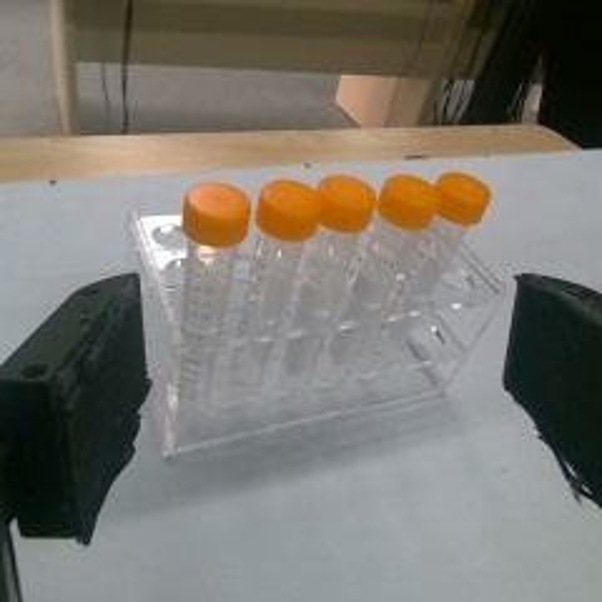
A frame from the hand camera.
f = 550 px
the orange cap @ x=216, y=209 measured width	20mm
